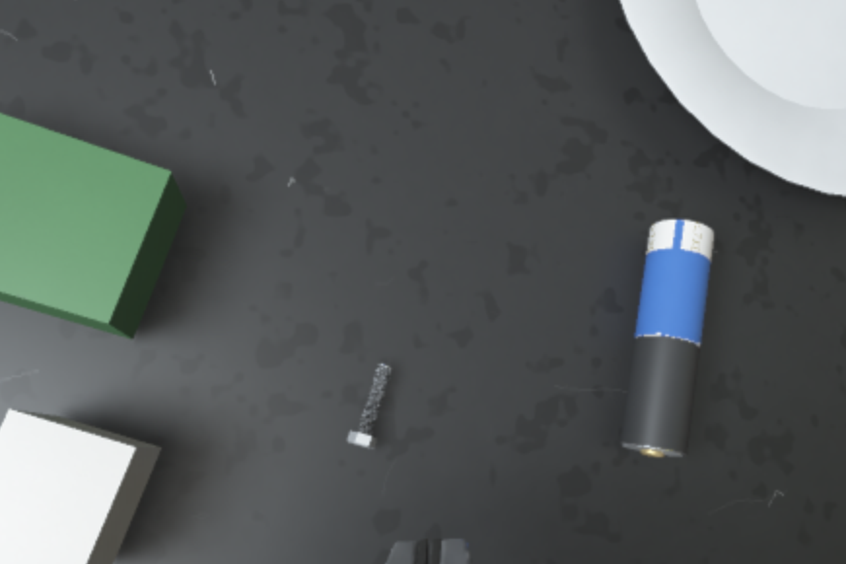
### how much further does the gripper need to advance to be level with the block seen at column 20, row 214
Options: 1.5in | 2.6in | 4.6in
1.5in

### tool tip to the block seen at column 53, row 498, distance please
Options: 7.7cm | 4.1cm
7.7cm

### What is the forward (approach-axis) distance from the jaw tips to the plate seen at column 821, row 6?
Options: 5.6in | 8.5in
5.6in

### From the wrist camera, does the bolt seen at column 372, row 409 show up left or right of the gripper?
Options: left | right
left

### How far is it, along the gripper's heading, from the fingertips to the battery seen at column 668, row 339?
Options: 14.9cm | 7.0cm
7.0cm

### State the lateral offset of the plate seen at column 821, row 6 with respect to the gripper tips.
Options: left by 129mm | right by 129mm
right by 129mm

